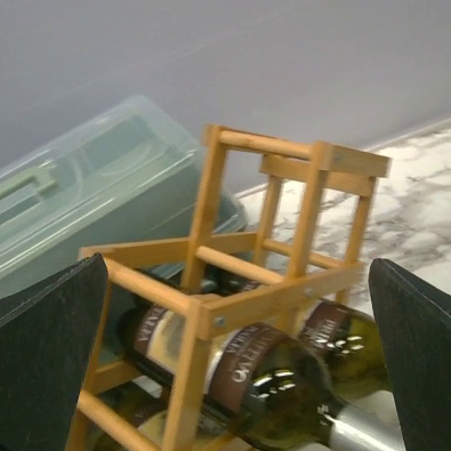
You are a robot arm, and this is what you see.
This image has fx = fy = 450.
If this photo were cut into a left photo and a right photo, which one, right or left, would the rack located at <325, 166> mostly be missing from? -> Left.
Suppose the photo fades out column by column, beginning on the right. Is the wine bottle located at <336, 331> gone before the middle of the picture? -> Yes.
Would the left arm have the shorter reach to the rack located at <325, 166>, if arms stood at the photo's left and right edges? -> No.
Turning the image 90 degrees clockwise, in which half would the wine bottle located at <336, 331> land, bottom or top? -> Bottom.
